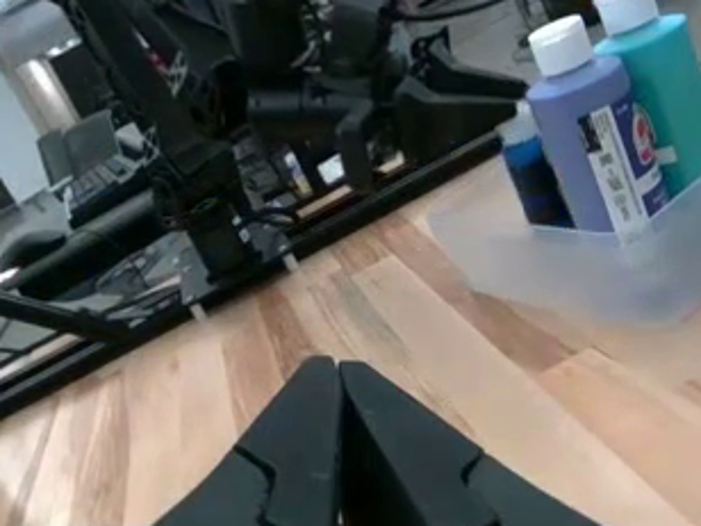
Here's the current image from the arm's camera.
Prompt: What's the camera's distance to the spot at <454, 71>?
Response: 54.6 centimeters

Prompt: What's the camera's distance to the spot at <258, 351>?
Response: 61.5 centimeters

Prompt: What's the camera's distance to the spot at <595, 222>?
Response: 41.0 centimeters

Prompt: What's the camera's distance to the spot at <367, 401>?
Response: 8.8 centimeters

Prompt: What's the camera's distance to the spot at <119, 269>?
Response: 112.3 centimeters

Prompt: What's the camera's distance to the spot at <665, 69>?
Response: 40.0 centimeters

